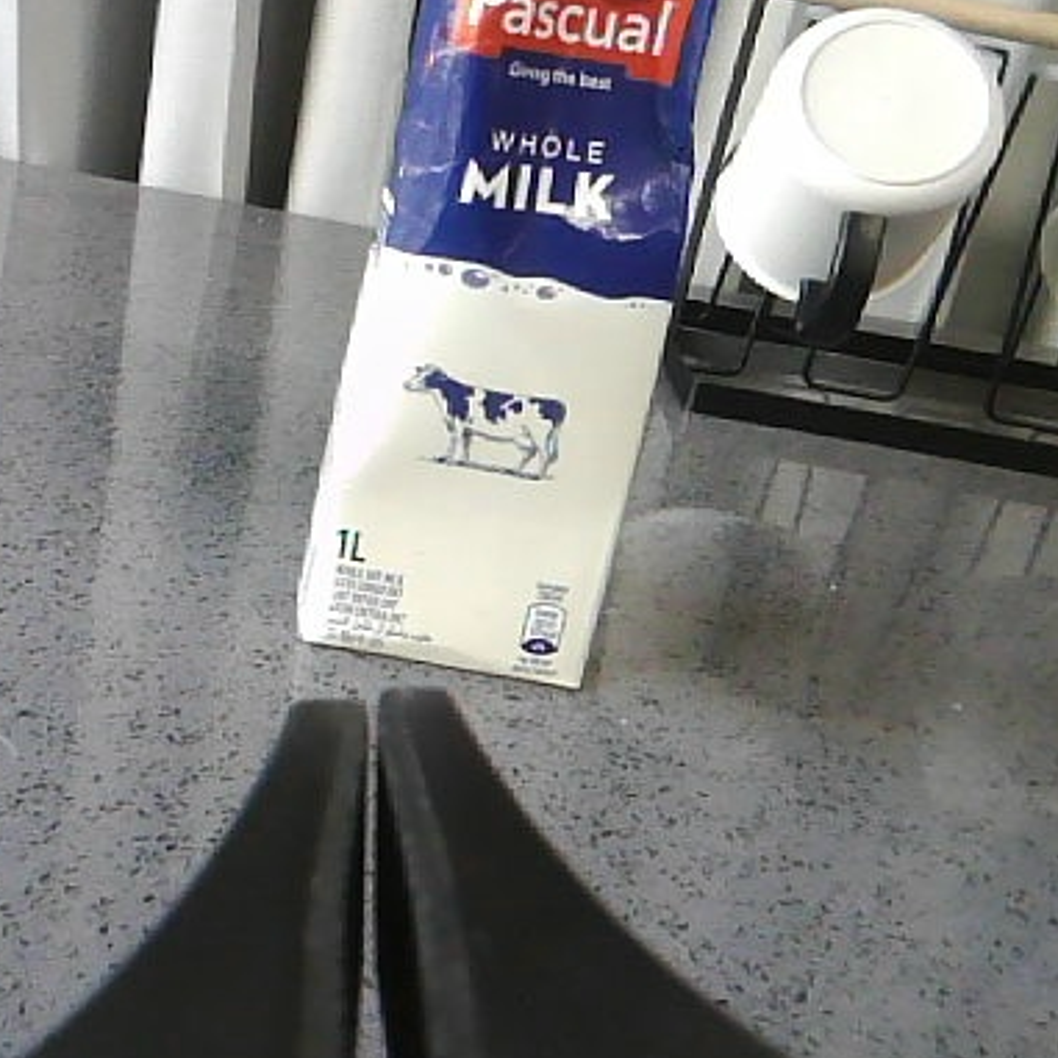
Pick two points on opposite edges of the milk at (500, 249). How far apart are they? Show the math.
True span ≈ 6.8 cm
Edges: (382, 225), (676, 286)
Span in the image = √((676 − 382)² + (286 − 225)²) = 300 px
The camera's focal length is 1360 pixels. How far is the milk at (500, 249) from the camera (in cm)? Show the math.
Distance = focal length × true span ÷ span in the image = 1360 × 6.8 ÷ 300 = 30.8 cm
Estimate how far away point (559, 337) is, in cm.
31.2
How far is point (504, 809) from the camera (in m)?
0.092
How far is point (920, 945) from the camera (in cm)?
29.2
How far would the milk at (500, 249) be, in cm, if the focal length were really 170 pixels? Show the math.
Distance = focal length × true span ÷ span in the image = 170 × 6.8 ÷ 300 = 3.9 cm
